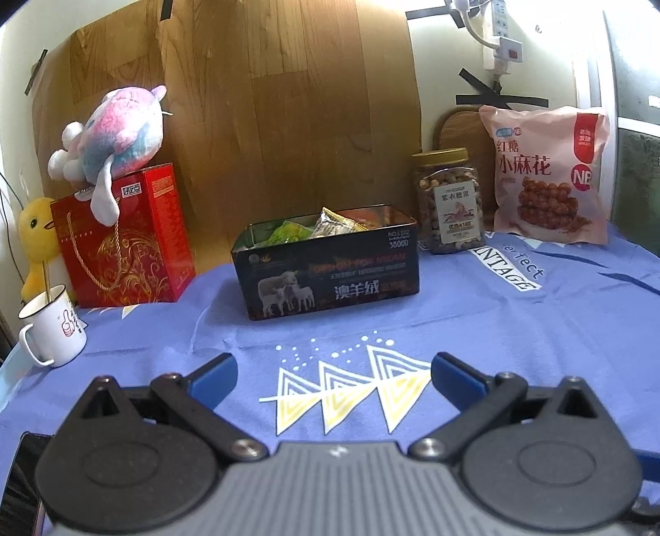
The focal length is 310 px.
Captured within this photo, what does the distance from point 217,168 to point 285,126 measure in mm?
129

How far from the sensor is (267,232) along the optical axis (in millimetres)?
426

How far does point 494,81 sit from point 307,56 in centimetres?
33.4

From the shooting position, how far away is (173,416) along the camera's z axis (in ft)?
0.233

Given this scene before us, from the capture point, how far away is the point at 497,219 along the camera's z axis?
0.496 metres

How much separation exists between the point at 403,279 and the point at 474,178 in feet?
0.689

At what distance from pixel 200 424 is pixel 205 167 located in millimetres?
474

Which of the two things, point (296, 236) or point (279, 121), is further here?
point (279, 121)

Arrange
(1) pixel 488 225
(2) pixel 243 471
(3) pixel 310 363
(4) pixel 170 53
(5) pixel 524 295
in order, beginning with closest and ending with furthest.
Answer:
(2) pixel 243 471 < (3) pixel 310 363 < (5) pixel 524 295 < (4) pixel 170 53 < (1) pixel 488 225

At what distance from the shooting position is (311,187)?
19.39 inches

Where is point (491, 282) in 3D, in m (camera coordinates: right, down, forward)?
(0.194, 0.015, 0.334)

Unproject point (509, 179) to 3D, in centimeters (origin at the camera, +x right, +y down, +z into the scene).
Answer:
(29.5, -15.1, 43.6)

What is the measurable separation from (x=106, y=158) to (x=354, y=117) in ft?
1.203

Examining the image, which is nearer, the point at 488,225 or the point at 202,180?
the point at 202,180

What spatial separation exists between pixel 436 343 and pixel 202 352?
227 mm

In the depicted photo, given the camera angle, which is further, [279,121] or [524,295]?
[279,121]

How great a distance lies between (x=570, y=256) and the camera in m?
0.343

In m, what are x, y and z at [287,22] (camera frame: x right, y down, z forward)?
(-0.068, -0.383, 0.363)

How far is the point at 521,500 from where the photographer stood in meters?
0.035

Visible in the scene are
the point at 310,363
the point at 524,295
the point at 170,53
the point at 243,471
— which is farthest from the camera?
the point at 170,53

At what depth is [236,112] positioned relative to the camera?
0.425 m

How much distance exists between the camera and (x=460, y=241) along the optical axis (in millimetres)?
435

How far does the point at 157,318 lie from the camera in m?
0.355
